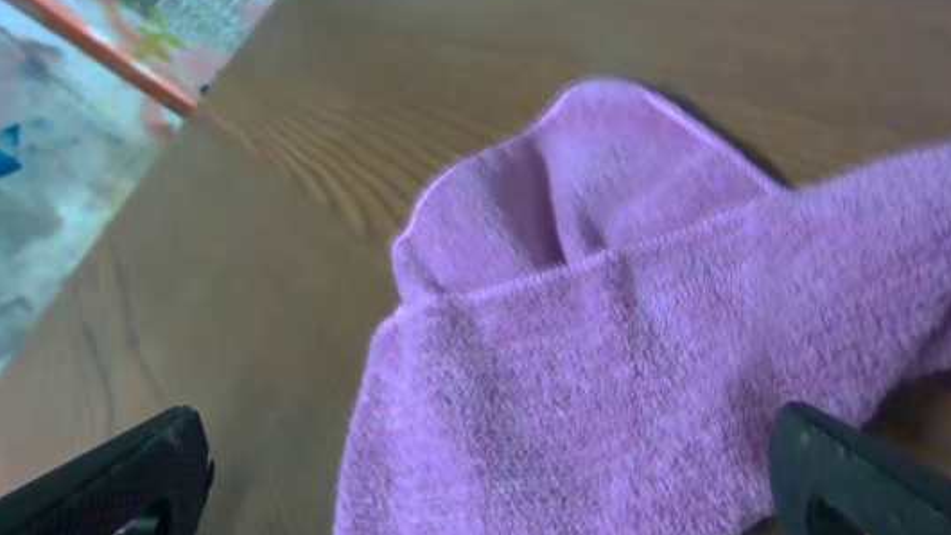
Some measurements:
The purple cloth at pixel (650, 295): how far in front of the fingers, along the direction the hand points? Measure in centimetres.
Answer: Around 11.6 centimetres forward.
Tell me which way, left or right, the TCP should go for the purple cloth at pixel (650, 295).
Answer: The purple cloth at pixel (650, 295)? right.
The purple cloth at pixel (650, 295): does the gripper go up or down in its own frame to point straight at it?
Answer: It's down.
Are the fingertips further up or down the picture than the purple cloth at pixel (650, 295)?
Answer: The fingertips are further down in the picture.
